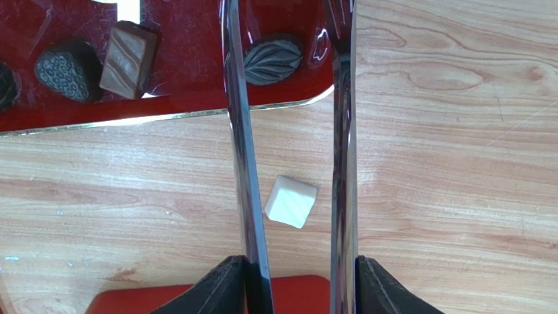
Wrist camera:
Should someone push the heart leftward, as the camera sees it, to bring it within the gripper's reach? No
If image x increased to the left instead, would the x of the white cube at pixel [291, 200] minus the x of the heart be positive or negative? Negative
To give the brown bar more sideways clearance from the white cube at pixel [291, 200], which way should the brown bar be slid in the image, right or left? Left
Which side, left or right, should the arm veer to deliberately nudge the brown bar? Left
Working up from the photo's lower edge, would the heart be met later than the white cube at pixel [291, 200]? Yes
